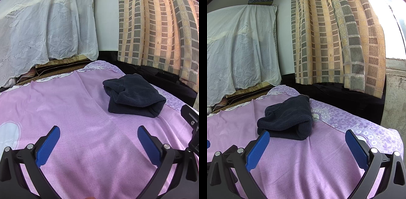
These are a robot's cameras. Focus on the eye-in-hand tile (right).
Which object lies further away from the lens, the point at 343,166 or the purple floral bedcover located at 353,122? the purple floral bedcover located at 353,122
Determine whether the point at 272,165 is located at a distance greater than 7 centimetres from the camera. yes
Find the depth of the point at 289,108. Round it. Say it as you would aloud. thirty-two centimetres
Camera-to-point at 317,132 range? Round it. Say it as you would aloud. twenty-five centimetres
From this vantage point, how far off is the point at 342,157? Round it. Say it as you would aloud. fifteen centimetres
I'd like to know the distance between the point at 338,145 and the point at 342,157. Round it. Say it as you would aloud. four centimetres
Any idea how far the purple floral bedcover located at 353,122 is from the point at 272,165? Round it. Say it as you would aloud. twenty-four centimetres
Measure how far the point at 253,142 and the point at 289,108 are from each other. Round it. Say it as you would aloud. twenty-four centimetres
